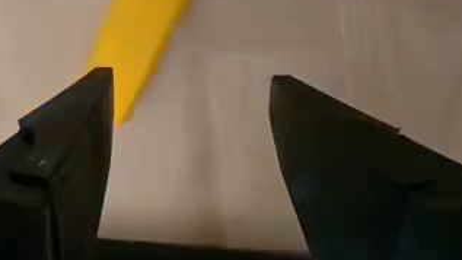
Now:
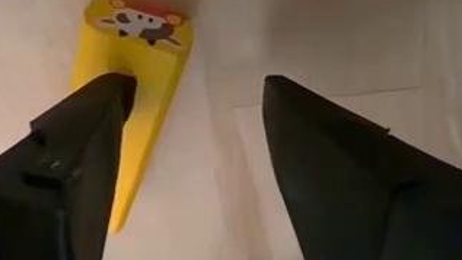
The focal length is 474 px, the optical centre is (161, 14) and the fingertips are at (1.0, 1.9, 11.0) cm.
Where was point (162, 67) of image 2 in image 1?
out of view
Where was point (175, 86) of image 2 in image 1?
[182, 10]
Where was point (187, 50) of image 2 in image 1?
out of view
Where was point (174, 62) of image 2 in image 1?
out of view
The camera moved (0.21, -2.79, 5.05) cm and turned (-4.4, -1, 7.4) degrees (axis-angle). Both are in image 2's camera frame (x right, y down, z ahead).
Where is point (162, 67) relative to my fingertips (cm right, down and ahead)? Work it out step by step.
Same point in image 1: out of view, so can't triangulate
Depth by eye ≈ 10.2 cm
Right of the camera = (x − centre x) × depth / focal length = (162 − 161) × 10.2 / 474 = 0.0 cm
Down from the camera = (y − centre y) × depth / focal length = (67 − 14) × 10.2 / 474 = 1.1 cm
From the fingertips = (right, down, depth) − fingertips = (0.0, 1.1, 10.2) − (1.0, 1.9, 11.0) = (-1.0, -0.8, -0.8) cm
Between the fingers? yes
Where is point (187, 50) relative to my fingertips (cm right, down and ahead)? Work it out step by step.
Same point in image 1: out of view, so can't triangulate
Depth by eye ≈ 10.3 cm
Right of the camera = (x − centre x) × depth / focal length = (187 − 161) × 10.3 / 474 = 0.6 cm
Down from the camera = (y − centre y) × depth / focal length = (50 − 14) × 10.3 / 474 = 0.8 cm
From the fingertips = (right, down, depth) − fingertips = (0.6, 0.8, 10.3) − (1.0, 1.9, 11.0) = (-0.4, -1.1, -0.7) cm
Between the fingers? maybe
